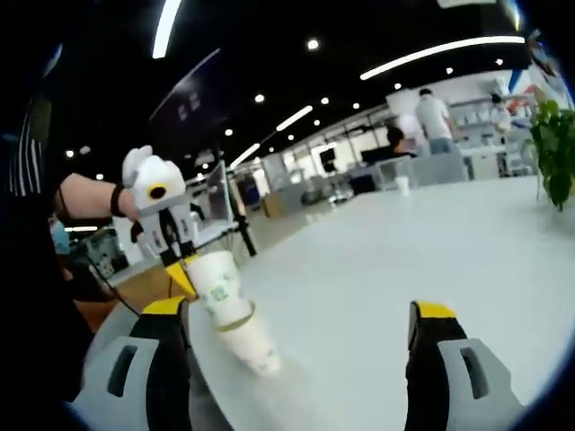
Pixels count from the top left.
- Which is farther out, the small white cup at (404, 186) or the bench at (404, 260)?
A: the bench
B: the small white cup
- B: the small white cup
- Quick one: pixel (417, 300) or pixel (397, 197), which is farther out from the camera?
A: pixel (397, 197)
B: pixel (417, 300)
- A: pixel (397, 197)
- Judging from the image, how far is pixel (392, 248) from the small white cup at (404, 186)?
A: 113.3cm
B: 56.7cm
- B: 56.7cm
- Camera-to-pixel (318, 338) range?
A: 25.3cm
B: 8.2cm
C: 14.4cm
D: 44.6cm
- A: 25.3cm
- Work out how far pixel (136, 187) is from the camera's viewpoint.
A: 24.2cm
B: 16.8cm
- B: 16.8cm
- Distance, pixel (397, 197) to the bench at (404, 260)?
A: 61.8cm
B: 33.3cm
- A: 61.8cm
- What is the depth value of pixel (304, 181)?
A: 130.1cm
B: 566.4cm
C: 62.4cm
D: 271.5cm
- B: 566.4cm
